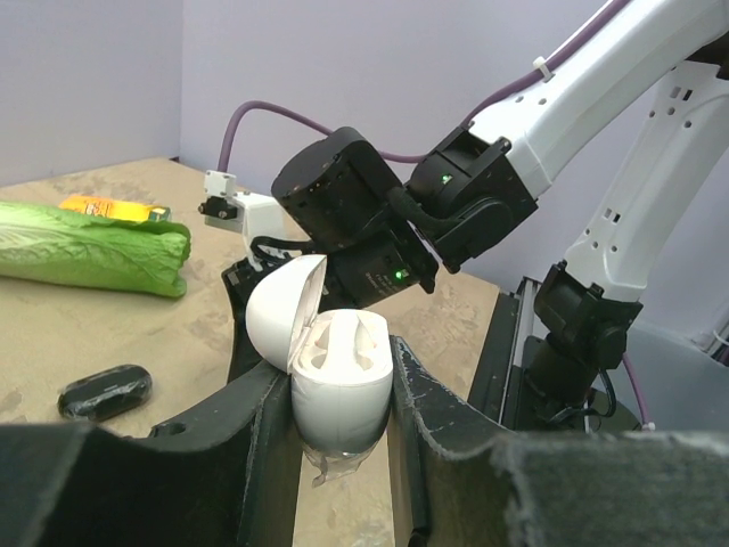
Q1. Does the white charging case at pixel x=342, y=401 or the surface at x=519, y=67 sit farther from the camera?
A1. The surface at x=519, y=67.

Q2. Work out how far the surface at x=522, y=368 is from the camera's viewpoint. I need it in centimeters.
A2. Approximately 53 cm.

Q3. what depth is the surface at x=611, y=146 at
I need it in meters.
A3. Approximately 0.64 m.

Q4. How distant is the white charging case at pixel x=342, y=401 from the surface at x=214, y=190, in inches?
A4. Approximately 11 in.

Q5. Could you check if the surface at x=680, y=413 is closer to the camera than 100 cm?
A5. Yes.

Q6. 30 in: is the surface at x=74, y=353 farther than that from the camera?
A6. No.

